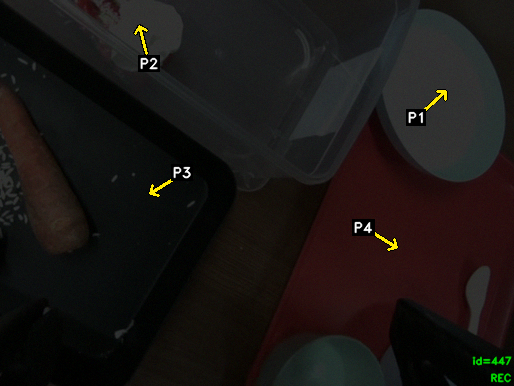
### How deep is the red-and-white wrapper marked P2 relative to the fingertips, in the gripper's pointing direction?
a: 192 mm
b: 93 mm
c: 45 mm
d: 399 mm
a: 192 mm

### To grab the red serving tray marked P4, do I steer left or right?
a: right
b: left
a: right

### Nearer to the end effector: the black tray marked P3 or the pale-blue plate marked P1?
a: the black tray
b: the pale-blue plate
a: the black tray

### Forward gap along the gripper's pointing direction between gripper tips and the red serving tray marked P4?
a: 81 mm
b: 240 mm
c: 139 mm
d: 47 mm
b: 240 mm

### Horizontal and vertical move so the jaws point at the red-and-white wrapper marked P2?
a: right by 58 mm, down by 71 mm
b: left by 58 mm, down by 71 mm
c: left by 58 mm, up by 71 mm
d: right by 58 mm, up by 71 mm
c: left by 58 mm, up by 71 mm

